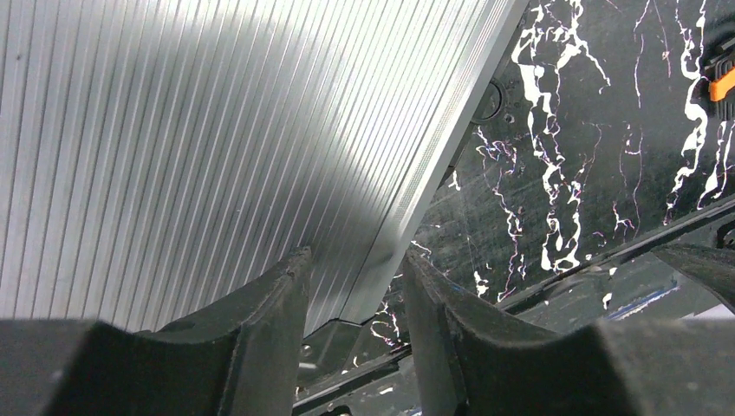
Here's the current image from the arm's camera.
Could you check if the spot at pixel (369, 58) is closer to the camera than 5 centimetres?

nope

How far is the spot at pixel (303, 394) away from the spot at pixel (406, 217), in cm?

24.6 centimetres

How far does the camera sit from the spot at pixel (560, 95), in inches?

10.4 inches

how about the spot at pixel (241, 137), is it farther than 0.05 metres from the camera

yep

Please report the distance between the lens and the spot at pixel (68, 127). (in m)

0.109 metres

